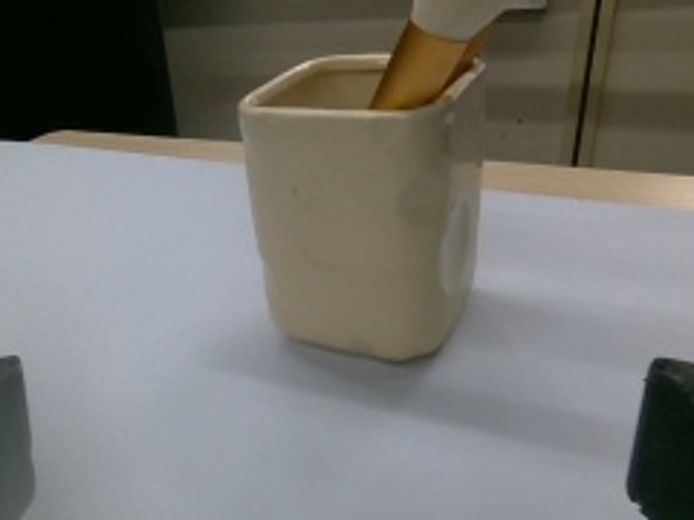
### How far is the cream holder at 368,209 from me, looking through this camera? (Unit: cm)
22.7 centimetres

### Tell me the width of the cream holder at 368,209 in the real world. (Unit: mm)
94 millimetres

